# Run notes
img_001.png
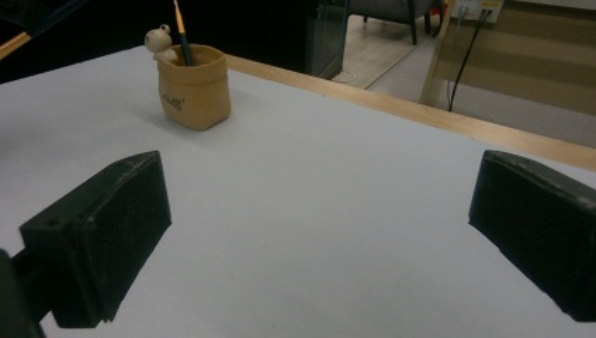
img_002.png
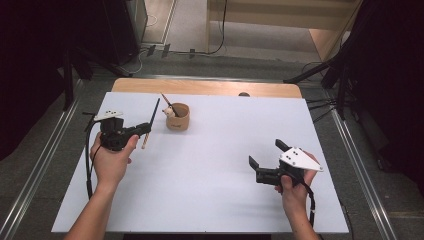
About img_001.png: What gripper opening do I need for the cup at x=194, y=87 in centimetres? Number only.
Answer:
7.8
